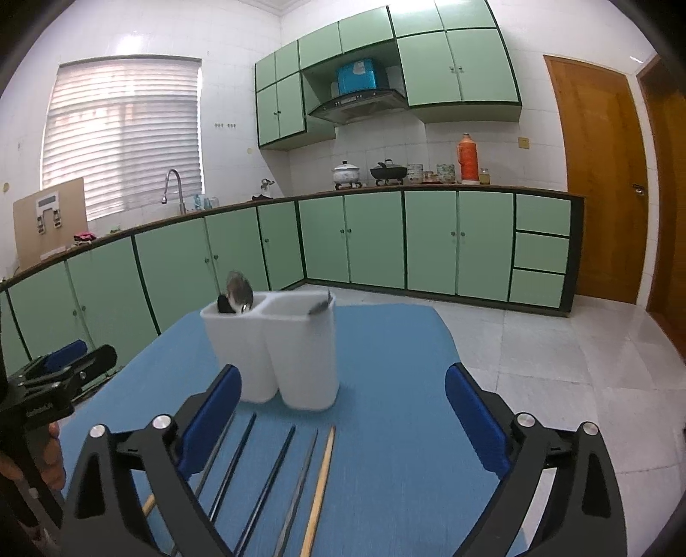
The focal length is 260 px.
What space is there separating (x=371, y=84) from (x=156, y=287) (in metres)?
2.126

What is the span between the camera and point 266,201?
6.118 feet

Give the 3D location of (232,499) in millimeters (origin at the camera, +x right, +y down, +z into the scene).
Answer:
(-99, 186, 165)

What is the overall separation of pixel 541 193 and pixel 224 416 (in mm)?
1687

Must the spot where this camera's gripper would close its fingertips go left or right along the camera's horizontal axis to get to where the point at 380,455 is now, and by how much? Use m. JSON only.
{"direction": "right", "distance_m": 0.035}

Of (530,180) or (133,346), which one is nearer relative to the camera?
(133,346)

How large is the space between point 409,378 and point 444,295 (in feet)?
4.966

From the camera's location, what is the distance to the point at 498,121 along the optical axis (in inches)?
57.33

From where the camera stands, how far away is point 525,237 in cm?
126.6

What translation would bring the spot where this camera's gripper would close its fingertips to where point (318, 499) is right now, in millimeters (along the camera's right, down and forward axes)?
(-21, 139, 41)

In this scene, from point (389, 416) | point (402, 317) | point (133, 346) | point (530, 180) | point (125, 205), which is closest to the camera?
point (389, 416)

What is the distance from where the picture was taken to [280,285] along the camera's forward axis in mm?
2099

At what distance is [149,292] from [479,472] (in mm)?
1602

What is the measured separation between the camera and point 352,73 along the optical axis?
5.379 ft

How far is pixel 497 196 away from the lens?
4.193 ft

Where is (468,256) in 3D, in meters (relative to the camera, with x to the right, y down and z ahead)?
(0.789, -0.223, 1.516)

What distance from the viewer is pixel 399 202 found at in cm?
164.8

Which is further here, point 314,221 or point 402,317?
point 314,221

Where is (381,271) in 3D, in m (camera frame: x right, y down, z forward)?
(0.286, -0.150, 1.913)

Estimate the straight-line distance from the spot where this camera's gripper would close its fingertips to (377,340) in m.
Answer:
0.296

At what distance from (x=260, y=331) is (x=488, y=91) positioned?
1838mm

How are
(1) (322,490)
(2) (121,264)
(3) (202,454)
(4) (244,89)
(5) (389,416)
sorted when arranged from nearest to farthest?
(3) (202,454) < (1) (322,490) < (5) (389,416) < (2) (121,264) < (4) (244,89)

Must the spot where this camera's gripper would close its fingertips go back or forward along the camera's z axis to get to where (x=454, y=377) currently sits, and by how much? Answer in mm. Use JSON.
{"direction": "back", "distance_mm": 33}

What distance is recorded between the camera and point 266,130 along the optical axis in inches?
84.63

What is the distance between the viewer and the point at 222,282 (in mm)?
1611

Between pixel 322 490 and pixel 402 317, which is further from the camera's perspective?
pixel 402 317

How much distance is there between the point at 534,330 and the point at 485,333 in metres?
0.326
